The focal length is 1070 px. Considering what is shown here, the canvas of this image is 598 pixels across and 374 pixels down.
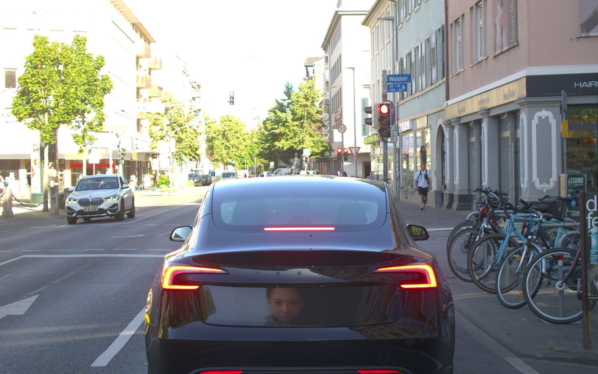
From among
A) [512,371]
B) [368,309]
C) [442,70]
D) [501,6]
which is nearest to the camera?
[368,309]

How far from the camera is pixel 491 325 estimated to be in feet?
33.7

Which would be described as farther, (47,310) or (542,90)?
(542,90)

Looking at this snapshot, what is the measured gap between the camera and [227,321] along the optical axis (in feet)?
18.6

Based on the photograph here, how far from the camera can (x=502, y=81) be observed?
31759 millimetres

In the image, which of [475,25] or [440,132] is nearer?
[475,25]

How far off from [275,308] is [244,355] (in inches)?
11.9

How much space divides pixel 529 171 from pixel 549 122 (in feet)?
4.72

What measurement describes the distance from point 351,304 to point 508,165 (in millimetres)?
27386

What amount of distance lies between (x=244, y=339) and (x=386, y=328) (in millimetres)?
779

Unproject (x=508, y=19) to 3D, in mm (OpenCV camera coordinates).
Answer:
(6032, -4648, 30510)

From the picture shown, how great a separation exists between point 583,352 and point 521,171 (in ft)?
71.6

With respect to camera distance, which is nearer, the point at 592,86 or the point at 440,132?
the point at 592,86

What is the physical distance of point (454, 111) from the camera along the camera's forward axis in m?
40.7

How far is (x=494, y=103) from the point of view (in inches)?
1277

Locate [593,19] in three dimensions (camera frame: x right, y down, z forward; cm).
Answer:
(745, -409, 2677)

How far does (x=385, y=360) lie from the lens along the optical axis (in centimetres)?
568

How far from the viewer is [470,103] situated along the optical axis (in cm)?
3643

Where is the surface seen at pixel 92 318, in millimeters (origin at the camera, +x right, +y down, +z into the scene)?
(-2109, 1379, 10976)

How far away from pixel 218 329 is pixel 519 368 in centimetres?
326

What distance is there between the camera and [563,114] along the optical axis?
2700 centimetres

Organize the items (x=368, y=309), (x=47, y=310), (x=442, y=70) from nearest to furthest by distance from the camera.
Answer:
(x=368, y=309)
(x=47, y=310)
(x=442, y=70)

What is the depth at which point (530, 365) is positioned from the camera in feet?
27.0
